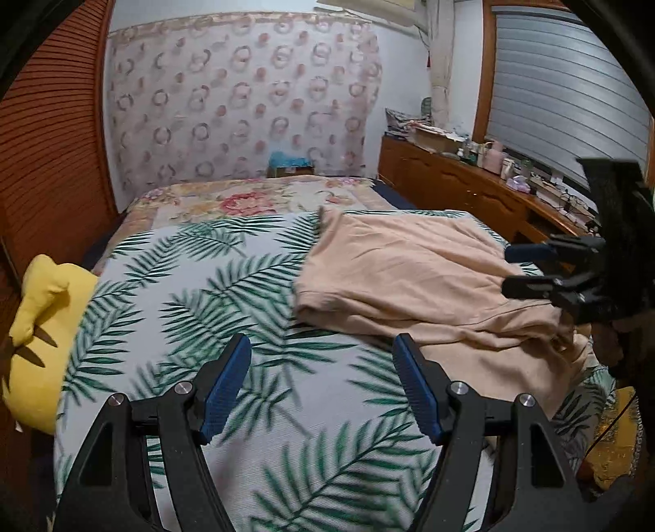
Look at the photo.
Give me the depth of the peach-coloured garment near (414,278). Tell me briefly. Not visible? Then just say "can't see it".
Looks like 0.259 m.

The palm-leaf bedspread near (213,295) is how far from the camera? Tell me briefly. Not visible? Then just say "can't see it".
I'd estimate 0.226 m.

Please tell me whether the spot at (291,486) or the spot at (158,98) is farther from the camera. Tell me briefly.
The spot at (158,98), I'd say.

How far into the scene is the spot at (455,88), counting from the camera? Tell me briefly.
The spot at (455,88) sits about 1.460 m away.

Find a cluttered wooden dresser. Give the pixel, then the depth in m. Not visible? Then just say "can't see it".
(463,180), 1.337 m

The floral quilt near (246,201) or the spot at (362,311), which one's closer? Tell me briefly. Not visible? Then just say "can't see it".
Should be the spot at (362,311).

